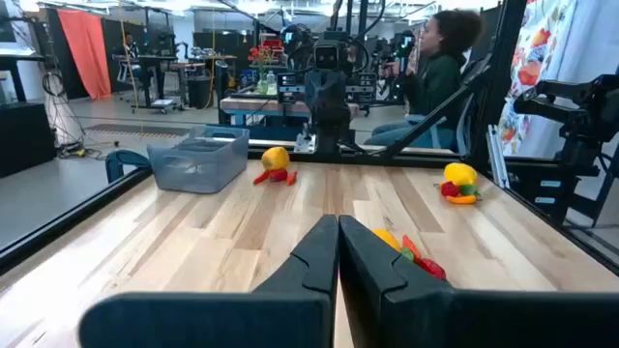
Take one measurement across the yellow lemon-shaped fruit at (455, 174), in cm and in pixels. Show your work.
True size ≈ 6.1 cm
Edges: (444, 174), (476, 174)
Apparent size = 476 - 444 = 32 px
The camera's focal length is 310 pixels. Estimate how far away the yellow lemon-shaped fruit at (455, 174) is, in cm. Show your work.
Depth = focal length · true size / apparent size = 310 · 6.1 / 32 = 59.1 cm
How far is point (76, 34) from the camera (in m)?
4.33
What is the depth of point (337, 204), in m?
0.55
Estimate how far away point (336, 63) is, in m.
0.58
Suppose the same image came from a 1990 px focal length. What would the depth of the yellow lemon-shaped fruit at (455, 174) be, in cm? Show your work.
Depth = focal length · true size / apparent size = 1990 · 6.1 / 32 = 379.3 cm
